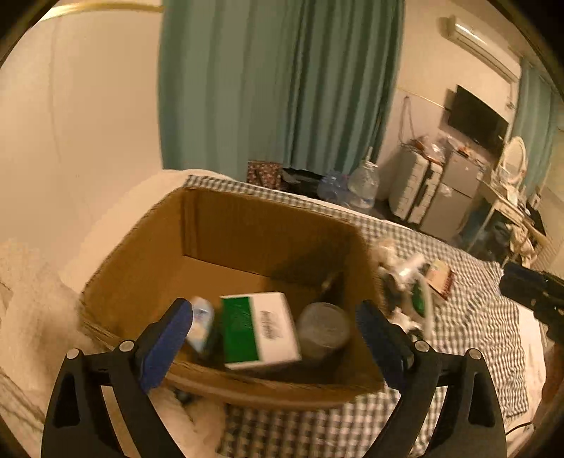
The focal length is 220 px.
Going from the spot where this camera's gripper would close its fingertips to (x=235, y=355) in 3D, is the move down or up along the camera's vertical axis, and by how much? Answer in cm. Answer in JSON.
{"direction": "down", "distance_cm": 7.7}

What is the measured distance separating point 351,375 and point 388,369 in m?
0.161

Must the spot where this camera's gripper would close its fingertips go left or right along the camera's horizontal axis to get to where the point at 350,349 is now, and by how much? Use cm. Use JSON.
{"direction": "right", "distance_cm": 8.8}

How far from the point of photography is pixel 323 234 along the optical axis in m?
0.295

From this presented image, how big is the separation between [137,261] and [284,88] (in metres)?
1.883

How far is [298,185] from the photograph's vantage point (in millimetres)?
1775

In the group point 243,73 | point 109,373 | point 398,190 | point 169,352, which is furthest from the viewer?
point 398,190

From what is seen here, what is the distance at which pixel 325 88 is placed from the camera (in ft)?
5.096

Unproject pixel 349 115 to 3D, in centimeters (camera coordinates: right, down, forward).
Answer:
(68.9, -114.0, 164.1)

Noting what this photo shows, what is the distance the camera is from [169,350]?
7.5 cm

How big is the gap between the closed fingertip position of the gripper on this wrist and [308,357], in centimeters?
14.6

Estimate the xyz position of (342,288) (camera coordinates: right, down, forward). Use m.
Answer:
(0.097, 0.065, 0.287)

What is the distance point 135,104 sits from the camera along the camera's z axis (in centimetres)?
38.3

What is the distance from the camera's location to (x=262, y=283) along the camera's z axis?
13.73 inches

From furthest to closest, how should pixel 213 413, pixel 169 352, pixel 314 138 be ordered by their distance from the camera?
pixel 314 138 > pixel 213 413 > pixel 169 352

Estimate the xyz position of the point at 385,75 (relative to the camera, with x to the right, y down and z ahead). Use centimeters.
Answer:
(97.4, -144.5, 128.7)

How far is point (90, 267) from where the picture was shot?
316mm

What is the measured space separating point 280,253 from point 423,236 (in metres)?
0.421

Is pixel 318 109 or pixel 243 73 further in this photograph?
pixel 318 109

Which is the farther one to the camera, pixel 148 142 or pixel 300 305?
pixel 148 142

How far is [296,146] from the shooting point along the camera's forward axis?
196.3 cm

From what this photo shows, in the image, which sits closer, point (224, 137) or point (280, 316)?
point (280, 316)

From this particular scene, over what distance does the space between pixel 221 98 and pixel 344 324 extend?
998 mm

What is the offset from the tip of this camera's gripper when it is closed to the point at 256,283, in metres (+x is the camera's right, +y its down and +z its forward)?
(-0.027, 0.033, 0.216)

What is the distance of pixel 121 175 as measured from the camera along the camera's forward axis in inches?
17.18

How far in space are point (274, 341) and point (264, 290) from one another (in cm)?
13.8

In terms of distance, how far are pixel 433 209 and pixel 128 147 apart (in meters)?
1.972
